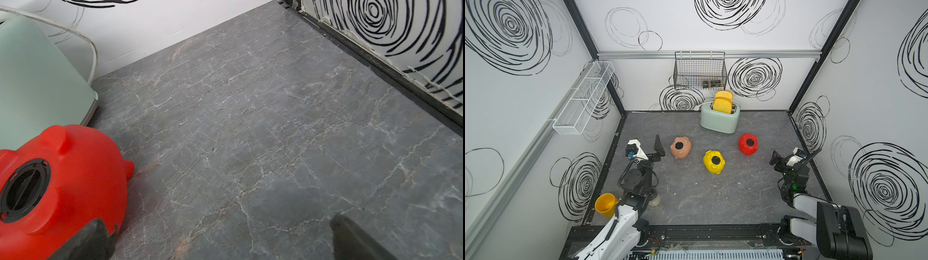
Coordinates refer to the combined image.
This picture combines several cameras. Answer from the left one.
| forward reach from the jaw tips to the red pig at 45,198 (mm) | 53 |
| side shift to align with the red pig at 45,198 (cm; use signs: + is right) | -12.3 |
